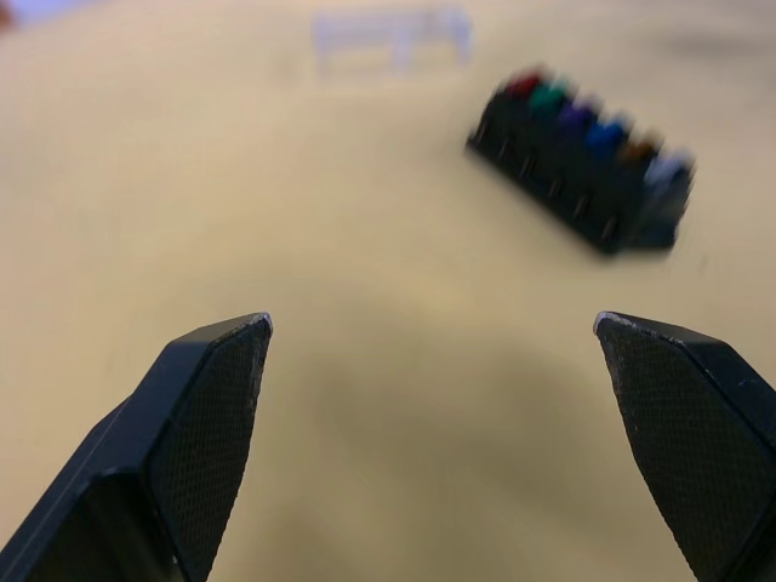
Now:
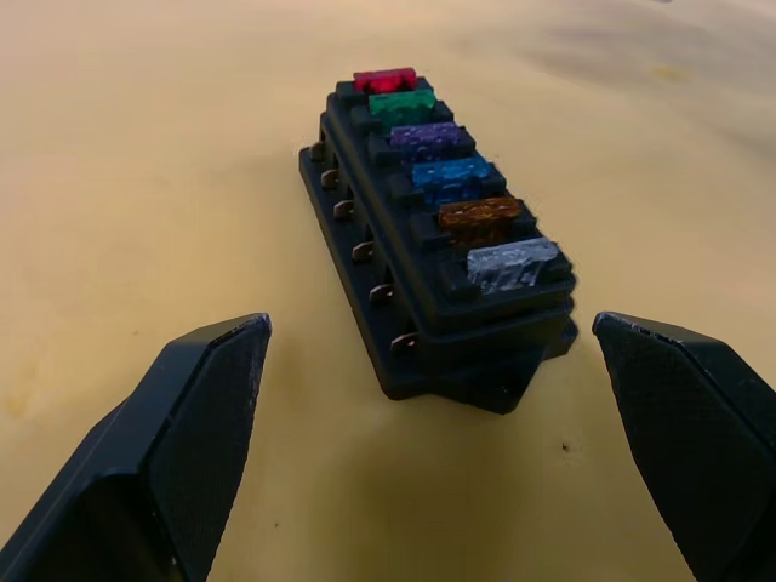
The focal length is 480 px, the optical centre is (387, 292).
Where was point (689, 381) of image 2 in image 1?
on the gripper
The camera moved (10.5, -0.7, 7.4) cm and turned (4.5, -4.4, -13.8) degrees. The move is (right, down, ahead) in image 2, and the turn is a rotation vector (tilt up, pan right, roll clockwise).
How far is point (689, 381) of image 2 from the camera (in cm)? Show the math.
In image 1: it moves with the camera, so can't triangulate
Depth ≈ 7.1 cm
